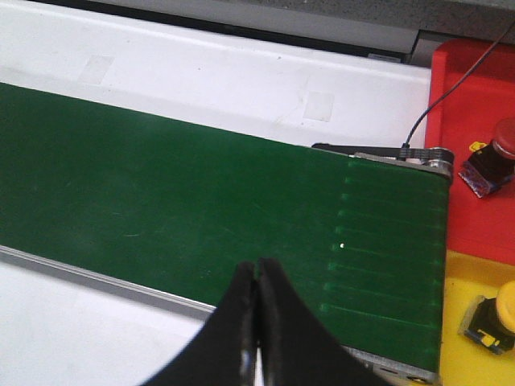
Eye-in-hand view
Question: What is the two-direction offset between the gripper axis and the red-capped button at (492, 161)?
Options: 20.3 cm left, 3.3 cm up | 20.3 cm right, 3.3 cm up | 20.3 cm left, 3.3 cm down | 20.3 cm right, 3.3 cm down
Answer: 20.3 cm right, 3.3 cm down

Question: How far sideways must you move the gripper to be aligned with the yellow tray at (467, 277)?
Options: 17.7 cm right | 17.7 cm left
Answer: 17.7 cm right

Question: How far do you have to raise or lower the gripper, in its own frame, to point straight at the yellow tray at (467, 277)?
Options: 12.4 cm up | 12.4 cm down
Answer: 12.4 cm down

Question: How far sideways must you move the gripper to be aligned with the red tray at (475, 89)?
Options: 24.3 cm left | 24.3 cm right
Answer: 24.3 cm right

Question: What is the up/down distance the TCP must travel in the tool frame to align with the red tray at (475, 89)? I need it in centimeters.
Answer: 1.2 cm up

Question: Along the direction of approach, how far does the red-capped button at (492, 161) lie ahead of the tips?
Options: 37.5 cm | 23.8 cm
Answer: 23.8 cm

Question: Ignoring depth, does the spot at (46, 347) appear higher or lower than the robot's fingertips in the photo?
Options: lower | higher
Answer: lower

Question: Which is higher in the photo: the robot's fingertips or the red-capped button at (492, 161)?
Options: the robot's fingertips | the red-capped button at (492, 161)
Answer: the red-capped button at (492, 161)

